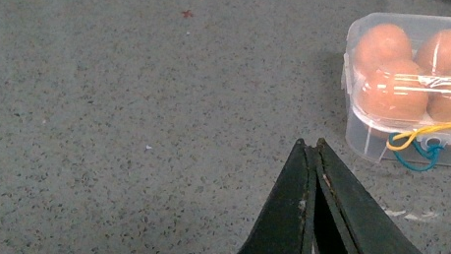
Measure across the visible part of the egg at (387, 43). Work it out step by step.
Real size ≈ 4.1 cm
Edges: (354, 55), (408, 37)
Size in pixels = √((408 − 354)² + (55 − 37)²) = 57 px
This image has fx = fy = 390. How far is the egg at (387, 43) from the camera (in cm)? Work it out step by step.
Depth = focal length × real size ÷ size in pixels = 390 × 4.1 ÷ 57 = 28.1 cm
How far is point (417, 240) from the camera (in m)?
0.211
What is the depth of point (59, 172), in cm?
23.4
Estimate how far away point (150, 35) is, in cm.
37.2
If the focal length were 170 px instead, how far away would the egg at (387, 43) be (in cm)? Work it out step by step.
Depth = focal length × real size ÷ size in pixels = 170 × 4.1 ÷ 57 = 12.2 cm
